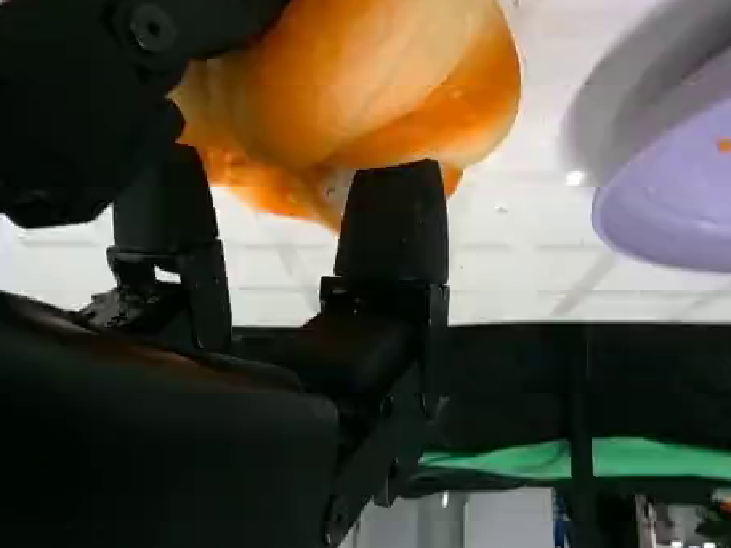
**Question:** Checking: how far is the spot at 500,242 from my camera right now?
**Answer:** 0.290 m.

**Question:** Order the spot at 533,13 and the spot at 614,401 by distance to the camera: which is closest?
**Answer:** The spot at 533,13.

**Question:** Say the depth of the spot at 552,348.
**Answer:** 0.692 m.

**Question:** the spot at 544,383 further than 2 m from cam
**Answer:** No.

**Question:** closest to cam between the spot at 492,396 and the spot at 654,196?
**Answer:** The spot at 654,196.

